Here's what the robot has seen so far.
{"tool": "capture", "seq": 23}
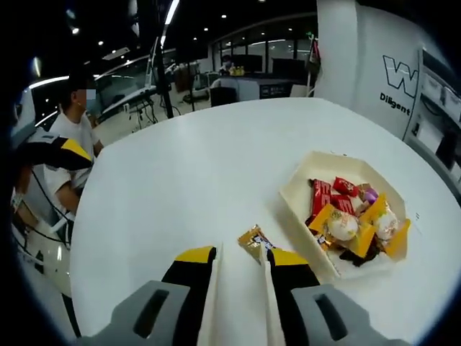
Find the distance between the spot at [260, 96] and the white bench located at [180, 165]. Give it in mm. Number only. 1996
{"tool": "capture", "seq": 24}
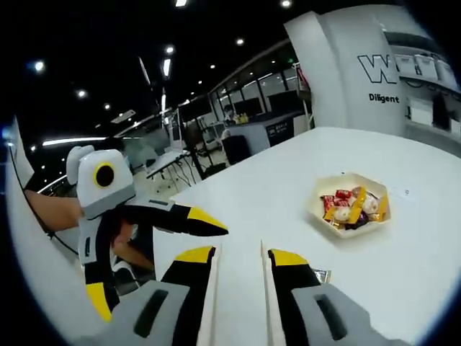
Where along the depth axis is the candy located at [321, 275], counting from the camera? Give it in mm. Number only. 188
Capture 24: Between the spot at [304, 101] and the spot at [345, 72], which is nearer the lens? spot at [345, 72]
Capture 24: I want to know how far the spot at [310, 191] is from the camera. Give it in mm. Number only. 394
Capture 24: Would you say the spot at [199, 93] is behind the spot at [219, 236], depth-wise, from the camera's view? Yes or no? yes
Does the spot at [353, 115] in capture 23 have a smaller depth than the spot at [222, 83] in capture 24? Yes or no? yes
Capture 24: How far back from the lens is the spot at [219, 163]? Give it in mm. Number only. 3243
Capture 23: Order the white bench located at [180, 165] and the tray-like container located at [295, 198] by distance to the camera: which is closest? tray-like container
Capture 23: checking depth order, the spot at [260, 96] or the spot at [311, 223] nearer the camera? spot at [311, 223]
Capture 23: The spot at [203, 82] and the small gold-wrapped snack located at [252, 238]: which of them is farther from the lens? spot at [203, 82]
